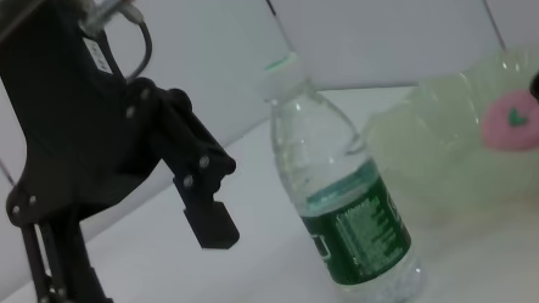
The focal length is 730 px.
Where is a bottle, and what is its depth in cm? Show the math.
Position in the image: (341, 207)
Edges: (293, 206), (375, 163)
Apparent span = √((375 − 293)² + (206 − 163)²) = 93 px
Actual span ≈ 5.9 cm
Depth = focal length × actual span ÷ apparent span = 730 × 5.9 ÷ 93 = 46.3 cm
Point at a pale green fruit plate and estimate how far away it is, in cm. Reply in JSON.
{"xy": [438, 146], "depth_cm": 65.4}
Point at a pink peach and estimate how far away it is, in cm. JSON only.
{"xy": [514, 118], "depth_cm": 56.7}
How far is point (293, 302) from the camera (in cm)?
54.5
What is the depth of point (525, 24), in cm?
71.8
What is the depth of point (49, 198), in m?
0.36
